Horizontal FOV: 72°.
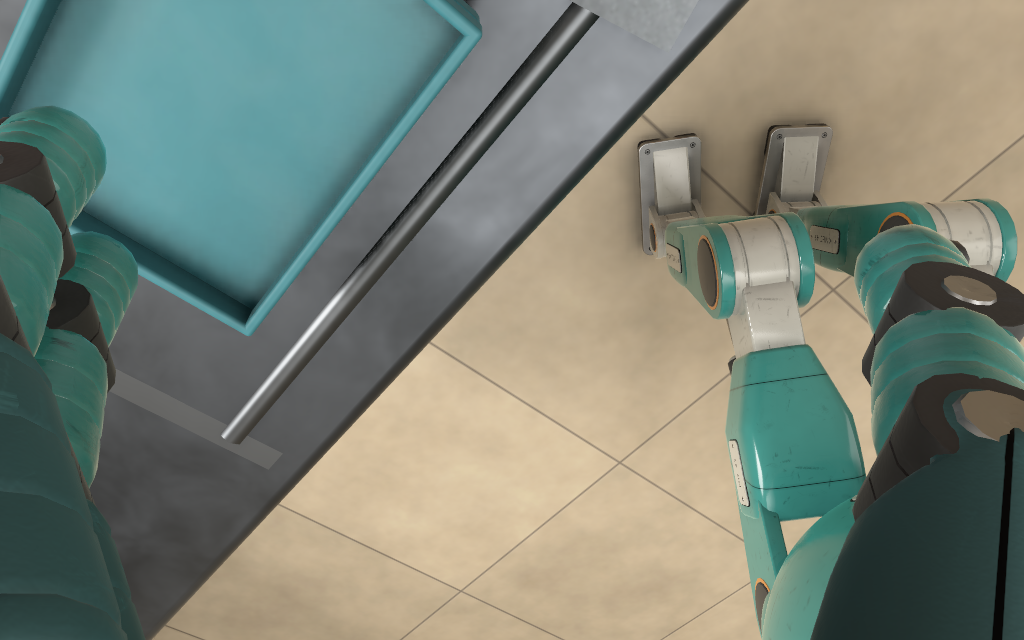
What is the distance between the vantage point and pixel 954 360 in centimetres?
9.2

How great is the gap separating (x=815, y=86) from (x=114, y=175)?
3.460ft

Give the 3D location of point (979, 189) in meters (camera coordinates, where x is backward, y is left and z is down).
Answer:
(-1.177, -0.785, -0.219)

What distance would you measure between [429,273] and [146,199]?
0.402 ft

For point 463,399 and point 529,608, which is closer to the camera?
point 463,399

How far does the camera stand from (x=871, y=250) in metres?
0.126

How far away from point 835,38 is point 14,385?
1181mm

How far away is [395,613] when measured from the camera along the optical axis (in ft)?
5.754

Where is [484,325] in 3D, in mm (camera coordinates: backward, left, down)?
(-1289, 51, 10)

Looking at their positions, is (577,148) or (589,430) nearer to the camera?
(577,148)

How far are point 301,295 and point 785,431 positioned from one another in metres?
0.513

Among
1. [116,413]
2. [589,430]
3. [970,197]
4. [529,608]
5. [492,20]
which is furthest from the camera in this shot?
[529,608]

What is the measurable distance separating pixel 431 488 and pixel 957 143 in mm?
1170

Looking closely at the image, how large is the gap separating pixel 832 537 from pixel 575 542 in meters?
1.155

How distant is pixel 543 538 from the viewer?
1.620m

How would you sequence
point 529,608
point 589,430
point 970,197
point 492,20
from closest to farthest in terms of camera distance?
1. point 492,20
2. point 970,197
3. point 589,430
4. point 529,608

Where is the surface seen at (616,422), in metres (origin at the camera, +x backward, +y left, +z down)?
(-1.432, -0.214, 0.210)

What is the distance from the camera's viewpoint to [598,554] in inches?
65.31

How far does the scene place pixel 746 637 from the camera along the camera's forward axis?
187.0 centimetres

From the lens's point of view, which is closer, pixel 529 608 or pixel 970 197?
pixel 970 197

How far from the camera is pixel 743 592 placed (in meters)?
1.762

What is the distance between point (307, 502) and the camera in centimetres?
152.5

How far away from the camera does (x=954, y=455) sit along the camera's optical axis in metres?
0.075
